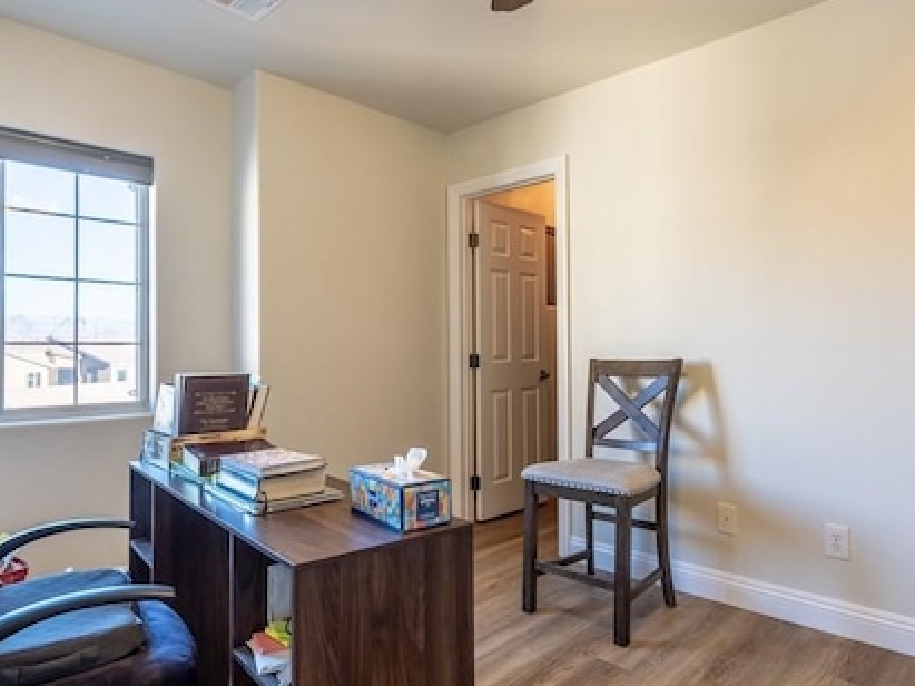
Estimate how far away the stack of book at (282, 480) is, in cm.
135.8
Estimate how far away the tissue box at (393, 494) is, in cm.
119.7
